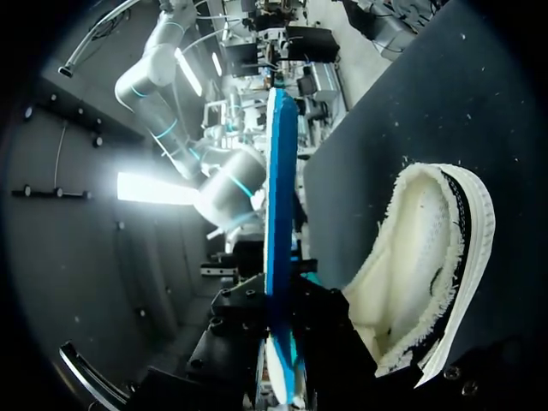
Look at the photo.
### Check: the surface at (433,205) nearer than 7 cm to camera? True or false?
False.

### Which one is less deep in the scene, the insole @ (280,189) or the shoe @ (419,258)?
That's the insole.

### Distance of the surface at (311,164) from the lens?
The camera is 55.3 cm from the surface at (311,164).

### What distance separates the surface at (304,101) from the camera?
Approximately 199.7 cm.

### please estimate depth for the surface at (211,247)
Depth: 465.7 cm.

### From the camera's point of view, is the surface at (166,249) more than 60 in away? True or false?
True.

